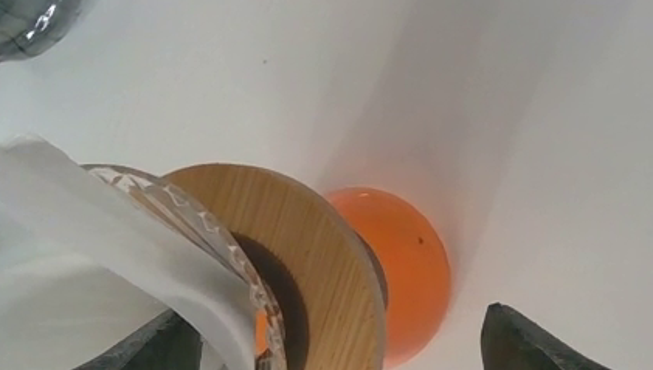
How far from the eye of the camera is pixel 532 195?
302 mm

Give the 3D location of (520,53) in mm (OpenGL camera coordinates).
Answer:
(88, 59, -306)

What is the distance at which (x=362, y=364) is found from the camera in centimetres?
18.8

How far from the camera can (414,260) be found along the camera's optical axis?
0.308 m

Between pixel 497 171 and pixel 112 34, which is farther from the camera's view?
pixel 112 34

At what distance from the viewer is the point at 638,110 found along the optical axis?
0.286m

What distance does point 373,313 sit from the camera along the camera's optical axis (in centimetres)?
18.8

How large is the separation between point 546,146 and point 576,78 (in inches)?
1.26

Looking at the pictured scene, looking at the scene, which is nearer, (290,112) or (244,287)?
(244,287)

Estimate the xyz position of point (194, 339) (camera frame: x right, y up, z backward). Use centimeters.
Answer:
(-2.7, -3.2, -13.8)

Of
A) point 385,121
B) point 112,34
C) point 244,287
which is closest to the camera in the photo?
point 244,287

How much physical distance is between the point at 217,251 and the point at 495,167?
0.638ft

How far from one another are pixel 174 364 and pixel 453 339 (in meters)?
0.213

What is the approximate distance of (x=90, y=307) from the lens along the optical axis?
15.5 centimetres

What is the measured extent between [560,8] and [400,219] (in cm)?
11.8

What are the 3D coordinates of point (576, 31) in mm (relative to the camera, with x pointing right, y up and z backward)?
(110, 67, -297)

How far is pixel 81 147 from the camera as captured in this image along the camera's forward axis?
0.397 meters

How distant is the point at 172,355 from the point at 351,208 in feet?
0.677

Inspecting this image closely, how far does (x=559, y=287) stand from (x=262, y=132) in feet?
0.545

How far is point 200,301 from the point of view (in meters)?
0.129

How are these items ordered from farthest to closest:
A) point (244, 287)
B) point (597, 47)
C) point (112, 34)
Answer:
1. point (112, 34)
2. point (597, 47)
3. point (244, 287)

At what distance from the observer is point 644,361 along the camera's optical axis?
281mm

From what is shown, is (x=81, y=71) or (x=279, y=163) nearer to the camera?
(x=279, y=163)
